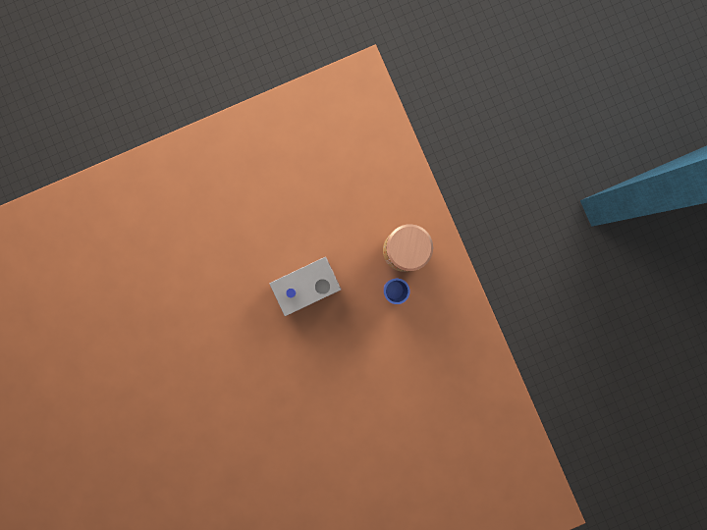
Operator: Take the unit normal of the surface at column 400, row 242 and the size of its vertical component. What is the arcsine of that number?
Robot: 90 degrees
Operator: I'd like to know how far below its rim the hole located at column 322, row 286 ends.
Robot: 1.8 centimetres
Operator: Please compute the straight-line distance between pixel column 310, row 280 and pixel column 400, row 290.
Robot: 15.9 centimetres
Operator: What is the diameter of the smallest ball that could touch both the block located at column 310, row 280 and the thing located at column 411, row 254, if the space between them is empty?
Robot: 9.2 centimetres
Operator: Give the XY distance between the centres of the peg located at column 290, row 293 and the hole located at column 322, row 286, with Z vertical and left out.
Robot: 5.4 centimetres
